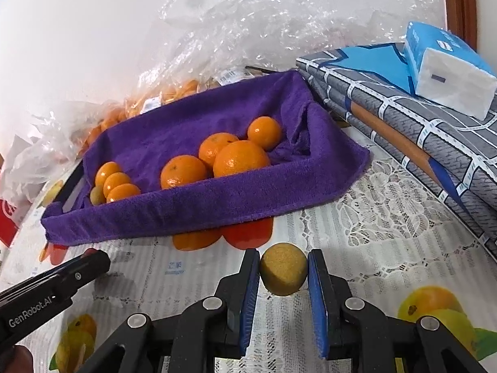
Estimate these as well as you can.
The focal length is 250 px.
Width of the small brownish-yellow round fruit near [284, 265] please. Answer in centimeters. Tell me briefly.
That'd be about 2.1 cm.
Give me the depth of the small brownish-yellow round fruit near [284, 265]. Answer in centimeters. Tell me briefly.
About 10.4 cm from the camera.
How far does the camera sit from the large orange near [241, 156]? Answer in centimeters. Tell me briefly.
17.2 cm.
